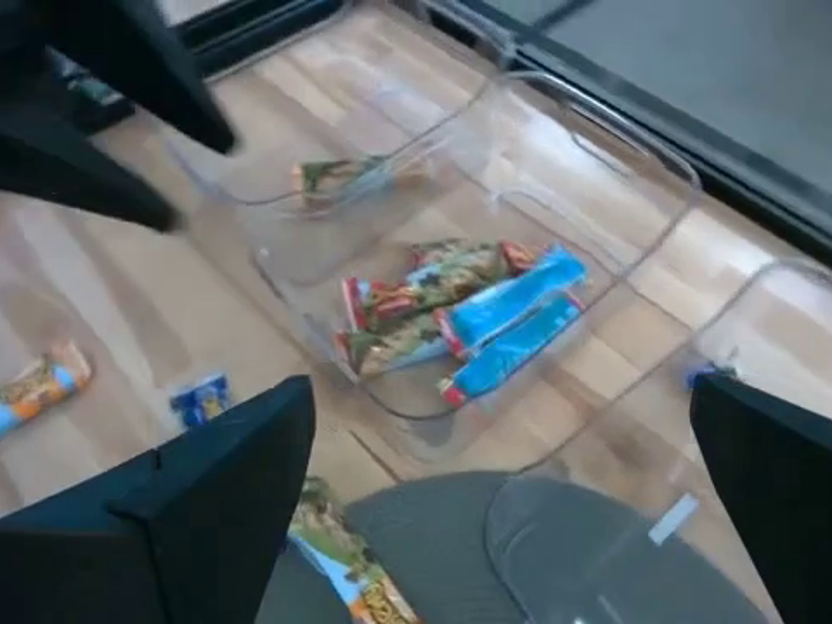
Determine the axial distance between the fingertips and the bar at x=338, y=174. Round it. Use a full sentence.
The bar at x=338, y=174 lies ahead of the gripper tips, along the gripper axis, by 41 centimeters.
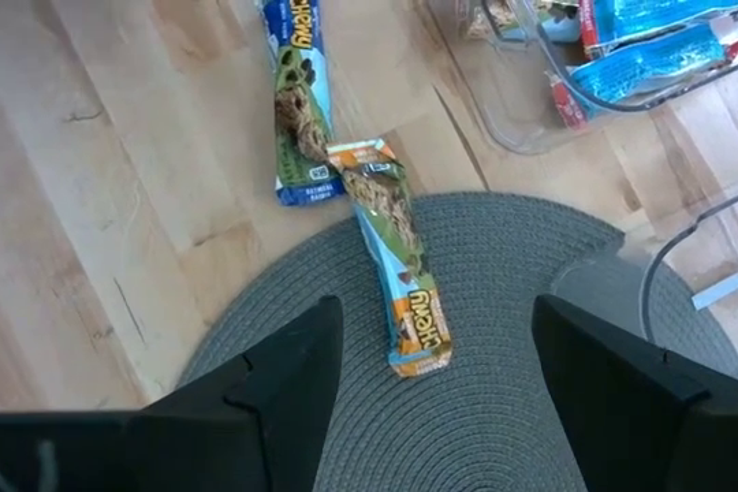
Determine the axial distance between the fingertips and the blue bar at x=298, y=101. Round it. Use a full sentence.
The blue bar at x=298, y=101 lies ahead of the gripper tips, along the gripper axis, by 16 centimeters.
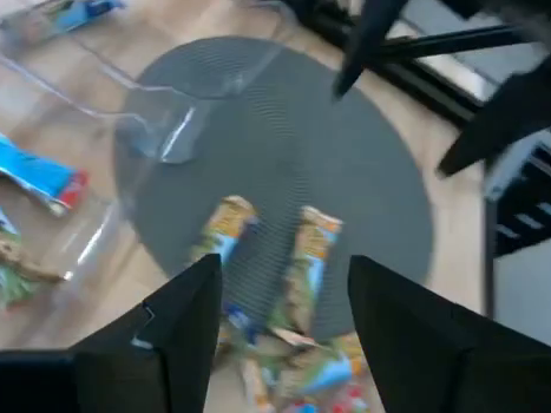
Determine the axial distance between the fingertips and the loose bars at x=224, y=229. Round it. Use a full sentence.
The loose bars at x=224, y=229 lies ahead of the gripper tips, along the gripper axis, by 22 centimeters.
